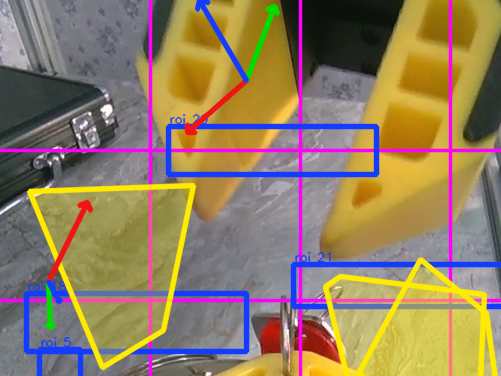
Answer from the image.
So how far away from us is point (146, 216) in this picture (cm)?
43.4 centimeters from the camera.
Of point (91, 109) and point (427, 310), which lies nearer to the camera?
It's point (427, 310).
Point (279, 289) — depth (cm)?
About 34.9 centimeters.
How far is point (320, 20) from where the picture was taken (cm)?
14.5 centimeters from the camera.
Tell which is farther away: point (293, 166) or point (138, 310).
The farther one is point (293, 166).
